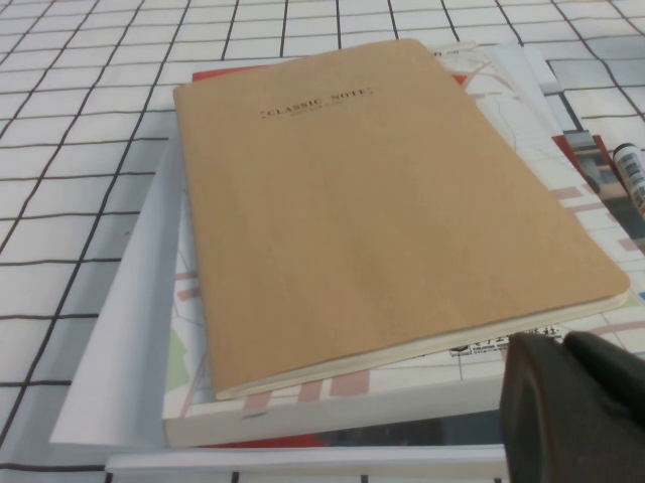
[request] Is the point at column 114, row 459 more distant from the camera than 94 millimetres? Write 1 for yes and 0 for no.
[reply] 1
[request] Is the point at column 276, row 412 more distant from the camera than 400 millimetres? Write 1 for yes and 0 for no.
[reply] 0
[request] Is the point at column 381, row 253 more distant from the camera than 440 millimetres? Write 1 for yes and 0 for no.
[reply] 0
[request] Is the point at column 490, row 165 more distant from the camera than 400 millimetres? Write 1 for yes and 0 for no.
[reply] 0
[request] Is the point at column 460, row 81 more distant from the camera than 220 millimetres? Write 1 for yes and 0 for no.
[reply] 1
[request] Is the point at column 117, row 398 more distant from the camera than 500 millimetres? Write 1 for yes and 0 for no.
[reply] 0
